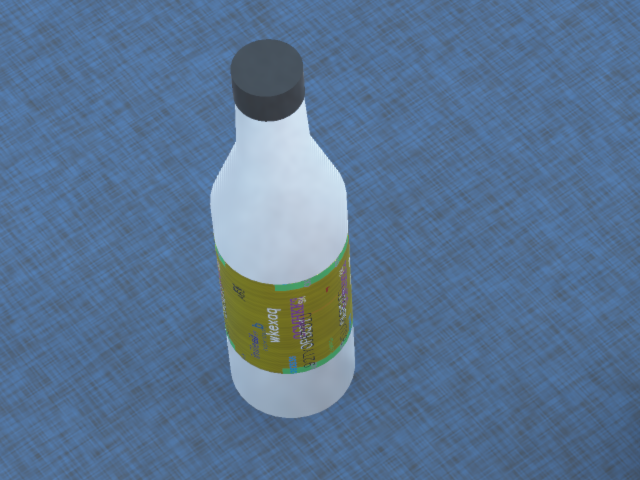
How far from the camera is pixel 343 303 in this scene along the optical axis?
122.5 cm

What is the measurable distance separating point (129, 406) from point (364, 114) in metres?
0.206

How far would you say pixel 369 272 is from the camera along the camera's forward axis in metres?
1.323

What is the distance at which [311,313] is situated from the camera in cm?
120.7

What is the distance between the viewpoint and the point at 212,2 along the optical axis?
4.671 feet

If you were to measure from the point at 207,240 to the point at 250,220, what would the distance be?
0.601 ft

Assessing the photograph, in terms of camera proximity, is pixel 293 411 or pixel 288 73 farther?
pixel 293 411

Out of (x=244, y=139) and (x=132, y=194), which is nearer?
(x=244, y=139)

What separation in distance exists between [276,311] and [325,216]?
60 mm

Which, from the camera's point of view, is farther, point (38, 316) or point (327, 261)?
point (38, 316)

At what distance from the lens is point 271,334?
1.218 metres

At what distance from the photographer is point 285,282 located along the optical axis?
1.182 meters

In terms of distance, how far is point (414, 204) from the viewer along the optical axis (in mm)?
1345

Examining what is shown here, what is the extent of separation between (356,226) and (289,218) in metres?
0.188

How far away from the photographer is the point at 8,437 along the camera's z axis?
127.7 centimetres

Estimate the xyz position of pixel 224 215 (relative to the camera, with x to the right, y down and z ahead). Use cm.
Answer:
(-4.1, -1.1, 116.6)

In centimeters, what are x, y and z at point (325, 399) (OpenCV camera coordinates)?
(0.3, 7.5, 127.3)
